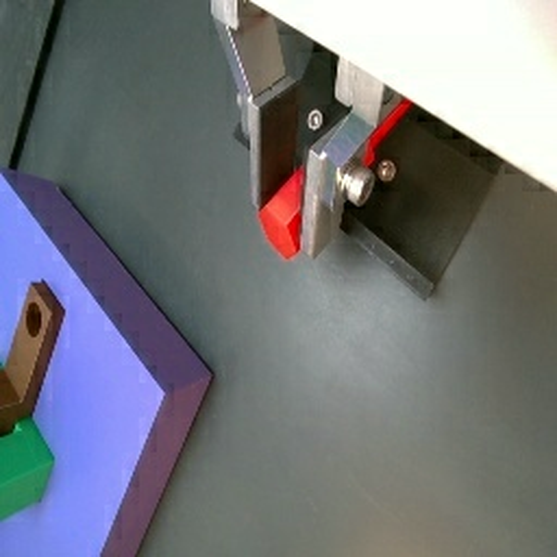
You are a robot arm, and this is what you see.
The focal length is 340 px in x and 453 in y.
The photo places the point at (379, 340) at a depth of 8.0 inches.
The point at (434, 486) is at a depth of 7.5 inches.
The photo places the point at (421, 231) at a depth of 7.4 inches.
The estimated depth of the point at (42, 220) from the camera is 10.5 inches.
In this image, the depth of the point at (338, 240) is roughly 8.5 inches.
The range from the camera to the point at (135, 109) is 11.5 inches.
